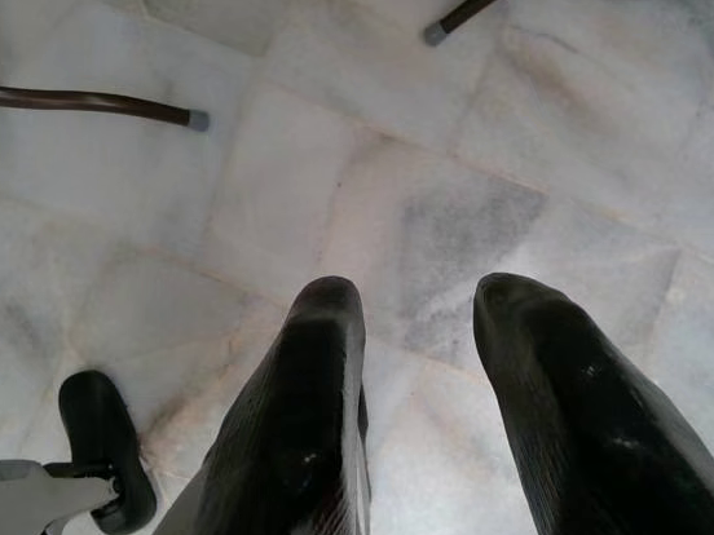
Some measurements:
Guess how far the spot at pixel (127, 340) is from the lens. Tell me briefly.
About 66cm from the camera.
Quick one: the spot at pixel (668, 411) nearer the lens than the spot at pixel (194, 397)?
Yep
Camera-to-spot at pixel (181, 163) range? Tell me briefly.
Depth: 68cm.
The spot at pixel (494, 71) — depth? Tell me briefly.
Roughly 69cm.
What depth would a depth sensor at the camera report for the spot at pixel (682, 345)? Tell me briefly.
Roughly 65cm.
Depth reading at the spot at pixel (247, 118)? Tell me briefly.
It's roughly 69cm from the lens.
